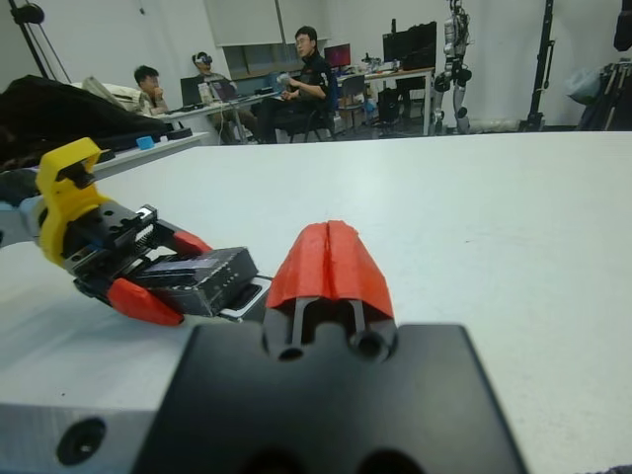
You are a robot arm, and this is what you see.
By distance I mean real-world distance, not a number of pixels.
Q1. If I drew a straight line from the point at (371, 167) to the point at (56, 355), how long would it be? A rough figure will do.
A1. About 17 inches

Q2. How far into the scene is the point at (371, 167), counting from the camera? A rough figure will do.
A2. About 18 inches

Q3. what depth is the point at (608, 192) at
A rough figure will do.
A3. About 12 inches

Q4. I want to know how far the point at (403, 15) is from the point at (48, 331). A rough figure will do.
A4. About 138 inches

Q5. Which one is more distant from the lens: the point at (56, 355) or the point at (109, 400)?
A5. The point at (56, 355)

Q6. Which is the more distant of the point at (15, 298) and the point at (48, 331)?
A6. The point at (15, 298)

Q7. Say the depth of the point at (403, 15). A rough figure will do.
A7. About 106 inches

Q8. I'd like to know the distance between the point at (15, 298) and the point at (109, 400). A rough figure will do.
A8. About 9 inches

